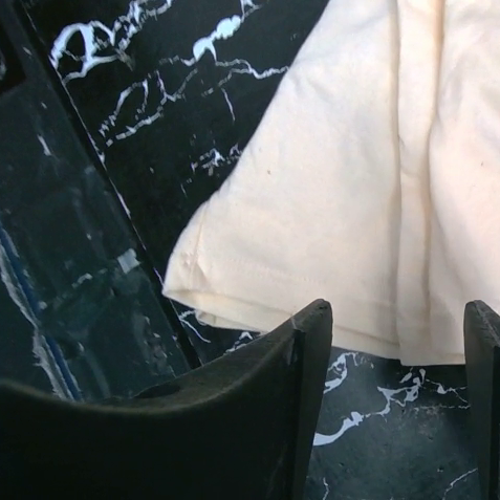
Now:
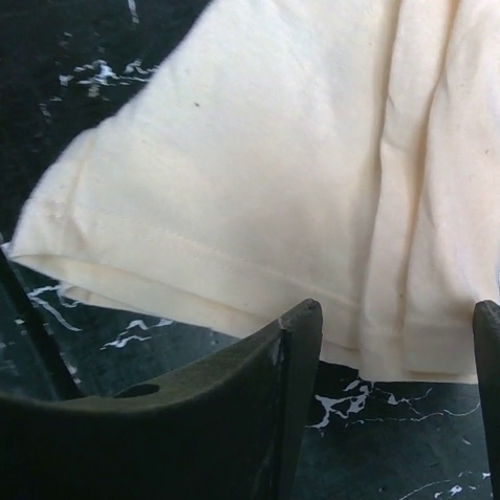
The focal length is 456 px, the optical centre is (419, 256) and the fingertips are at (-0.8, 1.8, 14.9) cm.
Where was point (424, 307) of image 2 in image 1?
[444, 299]
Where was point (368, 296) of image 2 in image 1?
[400, 296]
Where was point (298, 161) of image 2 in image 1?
[344, 200]
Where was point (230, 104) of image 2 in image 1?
[291, 167]
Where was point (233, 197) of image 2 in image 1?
[300, 234]
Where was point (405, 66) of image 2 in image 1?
[408, 112]
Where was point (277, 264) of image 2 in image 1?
[335, 281]
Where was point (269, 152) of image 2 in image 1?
[324, 195]
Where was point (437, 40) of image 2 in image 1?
[430, 86]
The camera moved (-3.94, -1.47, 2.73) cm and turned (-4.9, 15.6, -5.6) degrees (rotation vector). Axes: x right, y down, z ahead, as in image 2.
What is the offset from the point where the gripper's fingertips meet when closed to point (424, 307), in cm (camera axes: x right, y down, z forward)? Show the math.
Match in image 1: (444, 299)
Lens distortion: small
Without the rotation = (444, 299) rotated by (4.9, -15.6, 5.6) degrees = (316, 256)
Shift in x = 316 - 424 = -108 px
Pixels from centre = 316 - 419 = -103 px
Depth = (focal length · move right - pixels from centre · move ahead) / shift = (456 · (-3.94) - (-103) · 2.73) / (-108) = (-1796.64 - (-281.19)) / (-108) = -1515.45 / (-108) = 14.0 cm
Right of the camera = (x - centre x) · depth / focal length = (424 - 419) · 14.0 / 456 = 0.2 cm
Down from the camera = (y - centre y) · depth / focal length = (307 - 256) · 14.0 / 456 = 1.6 cm
From the fingertips = (right, down, depth) - fingertips = (0.2, 1.6, 14.0) - (-0.8, 1.8, 14.9) = (1.0, -0.2, -0.9) cm
Between the fingers? yes
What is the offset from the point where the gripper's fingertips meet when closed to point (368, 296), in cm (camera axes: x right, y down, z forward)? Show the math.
Match in image 1: (400, 296)
Lens distortion: small
Without the rotation = (400, 296) rotated by (4.9, -15.6, 5.6) degrees = (269, 249)
Shift in x = 269 - 368 = -99 px
Pixels from centre = 269 - 419 = -150 px
Depth = (focal length · move right - pixels from centre · move ahead) / shift = (456 · (-3.94) - (-150) · 2.73) / (-99) = (-1796.64 - (-409.5)) / (-99) = -1387.14 / (-99) = 14.0 cm
Right of the camera = (x - centre x) · depth / focal length = (368 - 419) · 14.0 / 456 = -1.6 cm
Down from the camera = (y - centre y) · depth / focal length = (296 - 256) · 14.0 / 456 = 1.2 cm
From the fingertips = (right, down, depth) - fingertips = (-1.6, 1.2, 14.0) - (-0.8, 1.8, 14.9) = (-0.8, -0.6, -0.9) cm
Between the fingers? maybe
